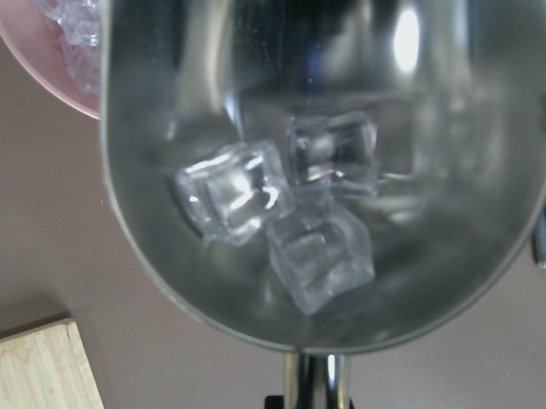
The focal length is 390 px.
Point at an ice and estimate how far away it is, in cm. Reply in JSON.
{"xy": [234, 191], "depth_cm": 14.4}
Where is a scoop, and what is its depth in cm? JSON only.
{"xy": [203, 76], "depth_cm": 15.7}
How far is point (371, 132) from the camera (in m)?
0.16
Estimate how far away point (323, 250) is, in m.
0.13
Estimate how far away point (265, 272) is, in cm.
12.7
